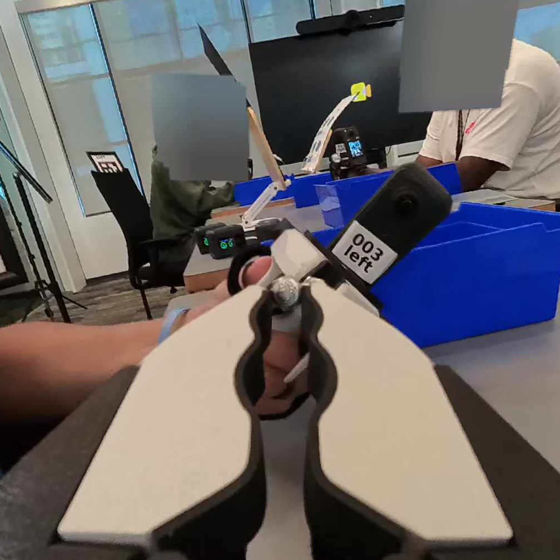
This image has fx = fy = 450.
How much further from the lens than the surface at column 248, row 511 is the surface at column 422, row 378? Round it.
0.02m

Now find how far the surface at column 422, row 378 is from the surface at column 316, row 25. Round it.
4.16m

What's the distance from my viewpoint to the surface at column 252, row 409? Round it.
0.10m

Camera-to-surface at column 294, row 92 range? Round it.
3.93m

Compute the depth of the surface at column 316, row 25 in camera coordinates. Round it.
3.74m

